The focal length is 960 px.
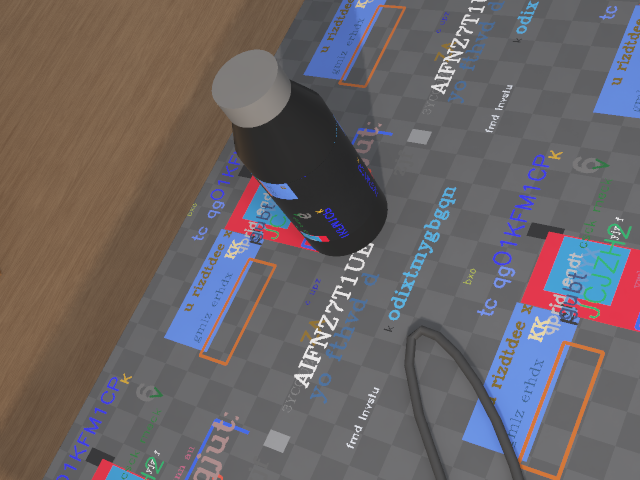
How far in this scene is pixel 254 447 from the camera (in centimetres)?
43.1

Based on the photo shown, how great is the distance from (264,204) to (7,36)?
6.018ft

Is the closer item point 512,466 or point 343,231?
point 512,466

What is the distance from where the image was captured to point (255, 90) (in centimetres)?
38.3

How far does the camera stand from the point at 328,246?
0.458 meters

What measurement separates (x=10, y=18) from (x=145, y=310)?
1.873 m

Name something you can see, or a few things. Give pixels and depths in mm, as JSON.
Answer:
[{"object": "bottle", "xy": [300, 154], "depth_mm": 401}]

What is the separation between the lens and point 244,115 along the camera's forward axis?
38.6 centimetres

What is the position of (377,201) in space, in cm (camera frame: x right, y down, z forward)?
(2.7, -1.8, 45.5)

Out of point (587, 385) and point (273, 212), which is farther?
point (273, 212)

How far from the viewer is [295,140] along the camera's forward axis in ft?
1.305

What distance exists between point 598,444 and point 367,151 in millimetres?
192

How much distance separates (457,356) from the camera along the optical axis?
408 millimetres

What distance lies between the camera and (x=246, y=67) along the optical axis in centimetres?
39.2

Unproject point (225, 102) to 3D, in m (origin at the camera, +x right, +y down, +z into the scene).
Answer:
(-0.038, -0.055, 0.387)

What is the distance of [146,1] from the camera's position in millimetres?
2008

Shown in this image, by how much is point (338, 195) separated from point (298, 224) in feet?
0.095

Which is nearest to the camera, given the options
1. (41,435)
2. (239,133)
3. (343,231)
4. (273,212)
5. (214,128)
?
(239,133)
